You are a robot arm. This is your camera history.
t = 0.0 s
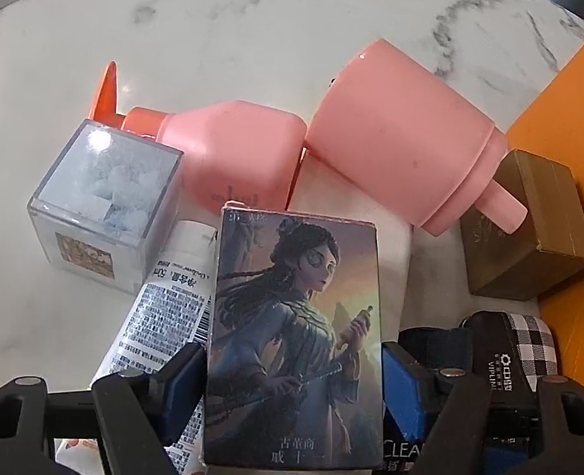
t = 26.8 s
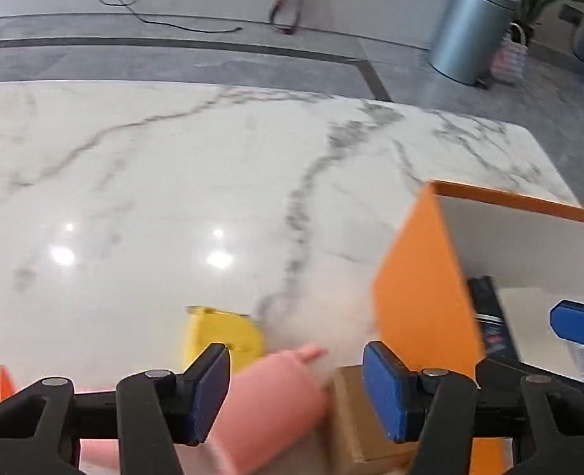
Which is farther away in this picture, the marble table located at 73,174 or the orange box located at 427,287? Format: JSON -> {"result": "marble table"}
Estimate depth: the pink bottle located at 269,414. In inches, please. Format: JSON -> {"result_in": 9.6}
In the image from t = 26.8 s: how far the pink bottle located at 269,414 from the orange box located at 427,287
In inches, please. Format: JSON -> {"result_in": 4.8}
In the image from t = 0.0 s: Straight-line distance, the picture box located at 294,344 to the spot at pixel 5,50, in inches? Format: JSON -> {"result_in": 9.6}
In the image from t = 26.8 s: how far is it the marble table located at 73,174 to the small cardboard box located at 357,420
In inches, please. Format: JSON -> {"result_in": 12.6}
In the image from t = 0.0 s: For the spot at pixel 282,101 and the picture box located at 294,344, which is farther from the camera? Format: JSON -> {"result": "spot at pixel 282,101"}
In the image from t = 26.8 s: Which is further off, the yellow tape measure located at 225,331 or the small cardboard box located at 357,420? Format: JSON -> {"result": "yellow tape measure"}
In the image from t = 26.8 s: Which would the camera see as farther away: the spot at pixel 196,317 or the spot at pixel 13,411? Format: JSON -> {"result": "spot at pixel 196,317"}
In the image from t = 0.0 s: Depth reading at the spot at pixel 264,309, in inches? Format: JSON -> {"result_in": 5.6}
